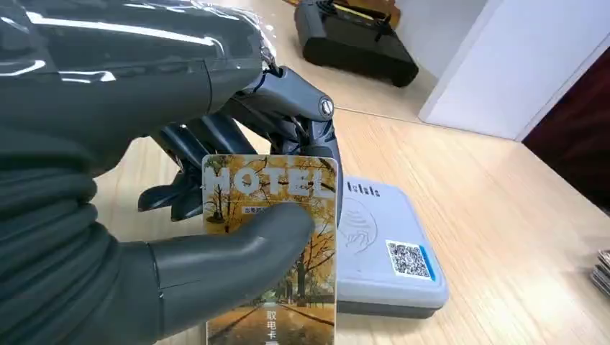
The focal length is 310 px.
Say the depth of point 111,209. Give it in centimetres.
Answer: 16.3 centimetres
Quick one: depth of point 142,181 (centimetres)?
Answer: 18.5 centimetres
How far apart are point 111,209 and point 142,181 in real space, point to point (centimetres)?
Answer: 2.7 centimetres
